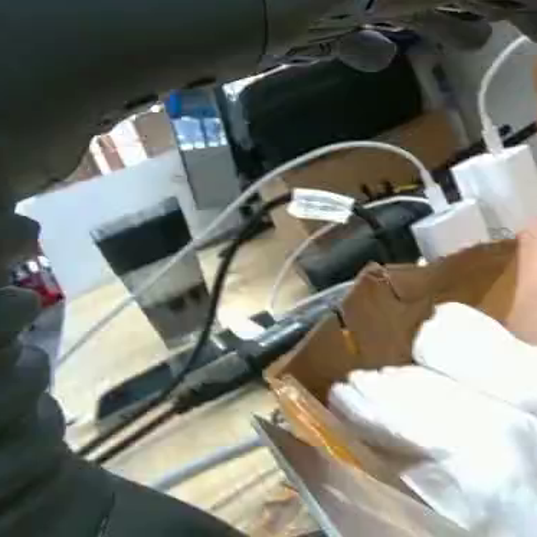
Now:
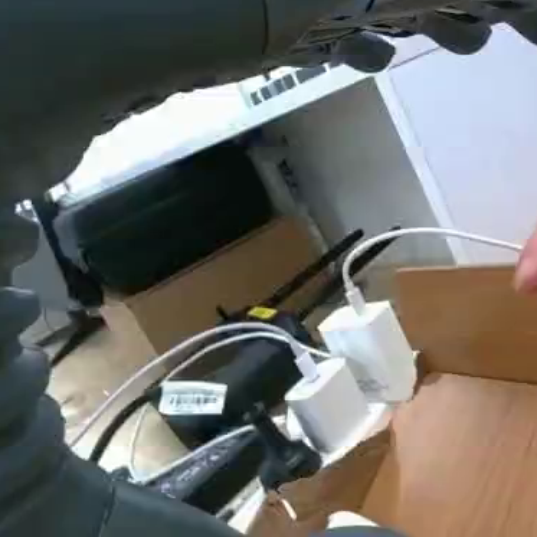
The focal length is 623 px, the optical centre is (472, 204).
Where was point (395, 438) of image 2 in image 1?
[521, 248]
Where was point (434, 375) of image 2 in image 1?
out of view
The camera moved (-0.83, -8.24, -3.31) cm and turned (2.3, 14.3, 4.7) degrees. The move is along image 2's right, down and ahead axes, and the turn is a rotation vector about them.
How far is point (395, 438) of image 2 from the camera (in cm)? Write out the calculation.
Same point in image 1: (521, 248)
Lens distortion: small
With the camera's turn undone = (521, 248) rotated by (-2.3, -14.3, -4.7) degrees = (369, 276)
Shift in y = 276 - 438 = -162 px
Pixels from centre = 276 - 204 = 72 px
Depth = (focal length * move down - pixels from centre * move ahead) / shift = (623 * (-8.24) - 72 * (-3.31)) / (-162) = (-5133.52 - (-238.32)) / (-162) = -4895.2 / (-162) = 30.2 cm
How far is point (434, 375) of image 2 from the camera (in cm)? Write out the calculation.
Same point in image 1: out of view, so can't triangulate
Estimated depth ~ 31.2 cm
